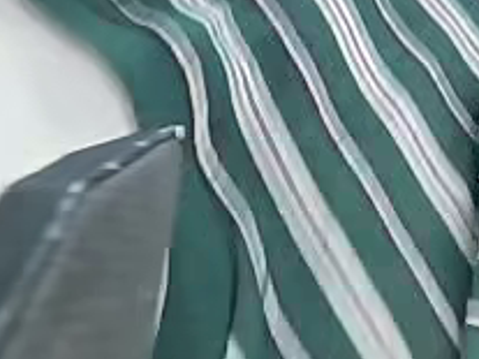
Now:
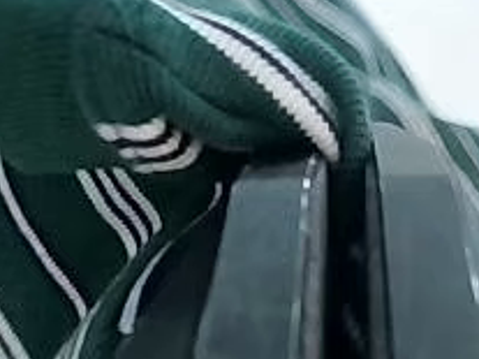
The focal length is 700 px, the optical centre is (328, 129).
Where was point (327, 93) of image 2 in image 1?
moved
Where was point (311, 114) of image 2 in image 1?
moved
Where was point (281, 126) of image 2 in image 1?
moved
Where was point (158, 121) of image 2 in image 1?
moved
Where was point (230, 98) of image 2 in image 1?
moved
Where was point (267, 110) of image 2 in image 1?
moved
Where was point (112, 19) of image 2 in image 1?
moved
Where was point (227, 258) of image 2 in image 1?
on the gripper
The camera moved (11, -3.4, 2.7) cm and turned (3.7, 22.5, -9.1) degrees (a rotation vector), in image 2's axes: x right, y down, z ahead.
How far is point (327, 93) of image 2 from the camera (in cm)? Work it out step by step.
Same point in image 1: it moved, so can't triangulate
Depth by eye: about 8.2 cm
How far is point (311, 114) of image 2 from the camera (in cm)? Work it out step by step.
Same point in image 1: it moved, so can't triangulate
Depth by eye: about 8.0 cm
